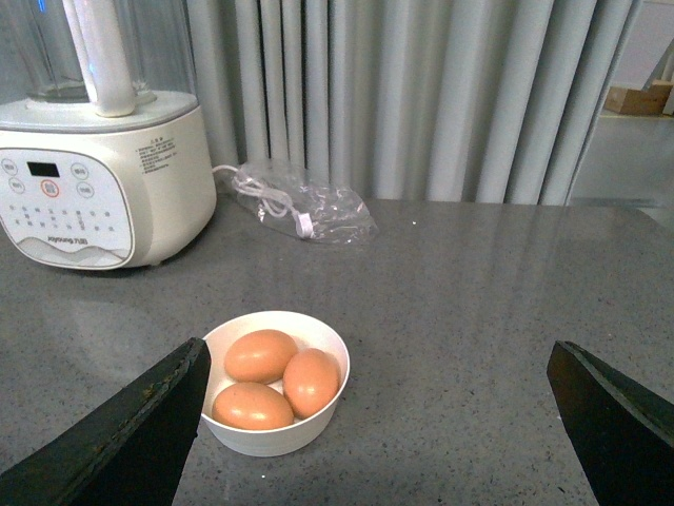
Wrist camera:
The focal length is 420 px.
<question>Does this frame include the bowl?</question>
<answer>yes</answer>
